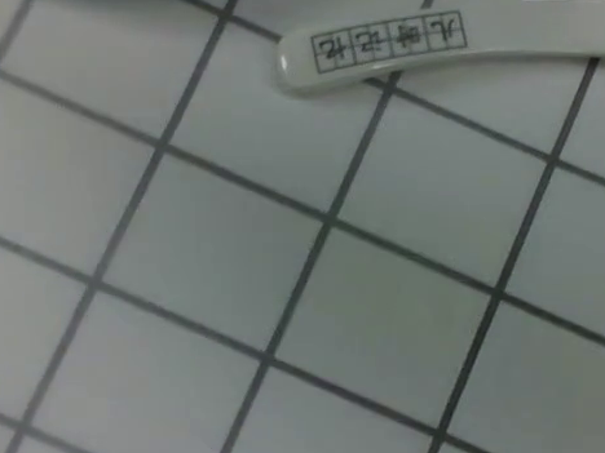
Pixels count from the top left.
**If you measured straight from the spot at pixel (188, 107) to the spot at pixel (419, 221) with a ruler, what would you get in millimetres?**
68 mm.

**From this vantage point, how far off is the spot at pixel (383, 54) in millimetres?**
309 mm.

**how far is it the spot at pixel (550, 412) to the spot at pixel (573, 79)
Report lengths in millimetres.**
92 mm.

**How far away from the viewer does the spot at pixel (188, 152) sit in millimetres?**
311 mm.

**the depth at the spot at pixel (550, 412) in millimetres?**
297 mm.

**How far would I have to move to get from the spot at pixel (383, 54) to the spot at pixel (136, 145) in a straight line in millimetres?**
69 mm.

